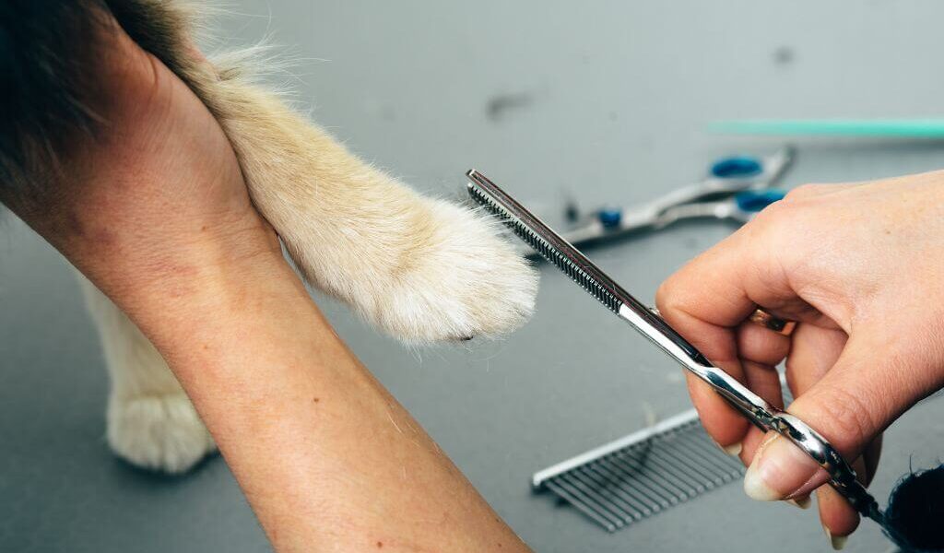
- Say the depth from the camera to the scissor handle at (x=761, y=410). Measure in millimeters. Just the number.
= 354
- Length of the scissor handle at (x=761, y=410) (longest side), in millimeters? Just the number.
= 100
